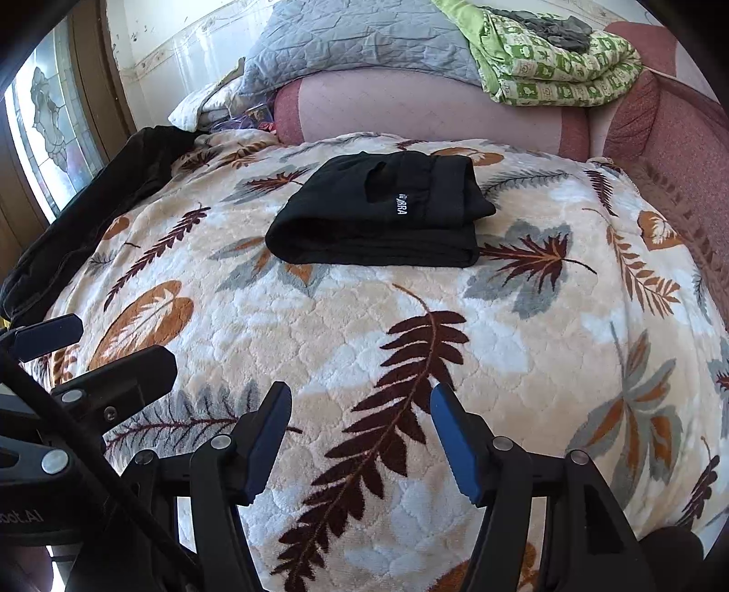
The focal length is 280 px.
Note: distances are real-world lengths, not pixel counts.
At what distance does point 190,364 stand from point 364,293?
15.4 cm

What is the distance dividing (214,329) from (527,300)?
0.26m

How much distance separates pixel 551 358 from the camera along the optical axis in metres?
0.16

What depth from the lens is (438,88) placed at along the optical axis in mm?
439

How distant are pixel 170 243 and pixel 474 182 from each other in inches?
16.11

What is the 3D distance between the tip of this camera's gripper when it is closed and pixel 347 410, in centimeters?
4.0

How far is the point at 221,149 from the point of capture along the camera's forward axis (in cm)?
55.8

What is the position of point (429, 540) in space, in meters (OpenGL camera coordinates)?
(0.037, -0.120, -0.108)

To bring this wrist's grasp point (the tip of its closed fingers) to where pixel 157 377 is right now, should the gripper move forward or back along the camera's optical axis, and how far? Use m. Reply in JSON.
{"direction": "back", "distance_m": 0.051}

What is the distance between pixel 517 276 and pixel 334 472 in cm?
21.3

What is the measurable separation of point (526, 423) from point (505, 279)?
0.419 feet

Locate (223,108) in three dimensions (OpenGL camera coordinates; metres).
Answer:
(-0.372, 0.560, -0.543)

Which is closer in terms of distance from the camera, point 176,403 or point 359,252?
point 176,403

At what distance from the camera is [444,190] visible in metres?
0.26

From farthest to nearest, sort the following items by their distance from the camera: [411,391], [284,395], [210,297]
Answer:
[210,297], [411,391], [284,395]

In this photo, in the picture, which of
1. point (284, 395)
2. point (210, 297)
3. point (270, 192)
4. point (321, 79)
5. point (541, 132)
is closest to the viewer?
point (284, 395)

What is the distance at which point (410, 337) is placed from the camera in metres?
0.19

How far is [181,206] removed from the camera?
0.39 meters

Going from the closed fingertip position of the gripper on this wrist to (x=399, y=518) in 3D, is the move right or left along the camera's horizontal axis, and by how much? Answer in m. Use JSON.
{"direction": "right", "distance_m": 0.020}

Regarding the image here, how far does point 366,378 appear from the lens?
0.574 feet

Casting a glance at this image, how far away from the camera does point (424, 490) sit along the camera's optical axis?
0.13 metres

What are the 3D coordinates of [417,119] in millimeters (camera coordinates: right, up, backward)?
(126, 424, -497)

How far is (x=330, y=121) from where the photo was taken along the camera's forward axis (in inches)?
21.32

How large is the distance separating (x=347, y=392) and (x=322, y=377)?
0.02m

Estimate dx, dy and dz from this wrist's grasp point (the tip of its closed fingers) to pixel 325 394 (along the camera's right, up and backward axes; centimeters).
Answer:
(-2.2, -1.4, -4.0)

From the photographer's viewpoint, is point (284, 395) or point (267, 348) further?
point (267, 348)
